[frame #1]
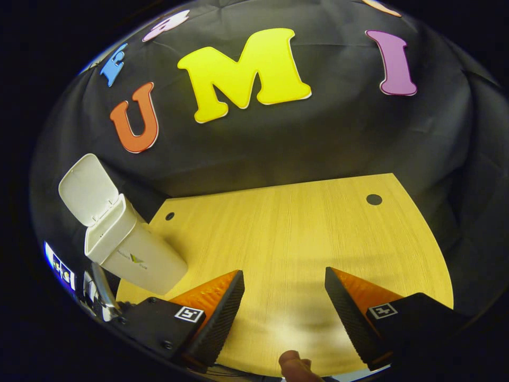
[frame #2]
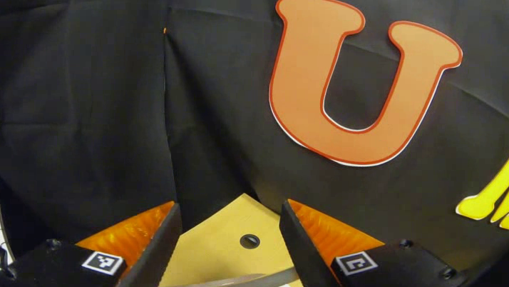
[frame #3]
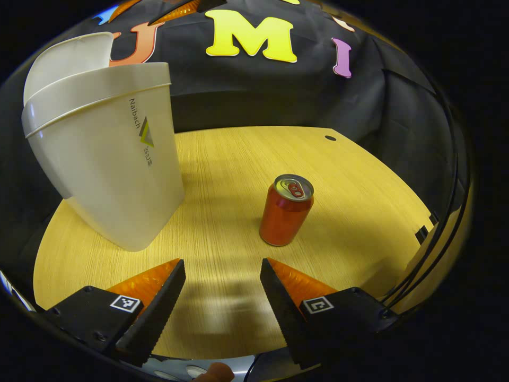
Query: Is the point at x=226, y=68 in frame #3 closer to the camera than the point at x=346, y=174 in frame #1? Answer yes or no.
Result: Yes.
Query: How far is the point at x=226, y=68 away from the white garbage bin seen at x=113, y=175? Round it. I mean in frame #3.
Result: 53 centimetres.
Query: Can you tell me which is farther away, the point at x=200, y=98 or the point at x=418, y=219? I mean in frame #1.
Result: The point at x=200, y=98.
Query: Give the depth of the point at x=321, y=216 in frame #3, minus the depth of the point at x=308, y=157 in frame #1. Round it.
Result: -25 centimetres.
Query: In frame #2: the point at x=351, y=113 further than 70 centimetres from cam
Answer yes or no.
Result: No.
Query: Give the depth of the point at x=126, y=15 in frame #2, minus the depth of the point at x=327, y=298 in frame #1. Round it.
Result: 11 centimetres.
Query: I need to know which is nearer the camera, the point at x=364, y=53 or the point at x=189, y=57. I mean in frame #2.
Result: The point at x=364, y=53.
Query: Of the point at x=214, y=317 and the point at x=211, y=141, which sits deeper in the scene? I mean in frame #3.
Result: The point at x=211, y=141.
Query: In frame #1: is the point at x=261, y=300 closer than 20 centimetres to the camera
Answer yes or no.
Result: No.
